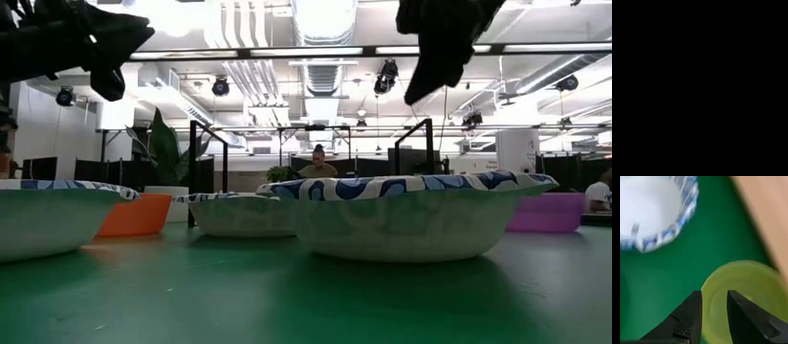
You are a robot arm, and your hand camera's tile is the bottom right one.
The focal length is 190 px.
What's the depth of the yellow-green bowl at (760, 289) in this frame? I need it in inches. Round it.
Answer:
11 inches, roughly.
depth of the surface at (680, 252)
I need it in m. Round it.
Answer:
0.30 metres from the camera.
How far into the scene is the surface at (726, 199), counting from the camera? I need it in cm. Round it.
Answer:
34 centimetres or so.
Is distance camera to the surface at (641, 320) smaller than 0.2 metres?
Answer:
No.
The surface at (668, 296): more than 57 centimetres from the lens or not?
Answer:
No.
